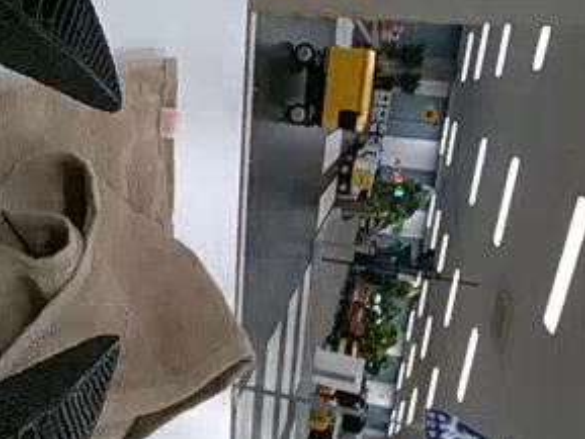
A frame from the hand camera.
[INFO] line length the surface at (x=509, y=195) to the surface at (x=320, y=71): 11.8 feet.
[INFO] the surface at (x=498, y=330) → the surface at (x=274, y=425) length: 10.7 feet.
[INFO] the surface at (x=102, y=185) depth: 1.0 feet.
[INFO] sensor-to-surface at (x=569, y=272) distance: 12.7 feet.
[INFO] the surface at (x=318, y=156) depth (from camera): 21.0 feet.
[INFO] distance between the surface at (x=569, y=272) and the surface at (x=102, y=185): 14.6 feet.
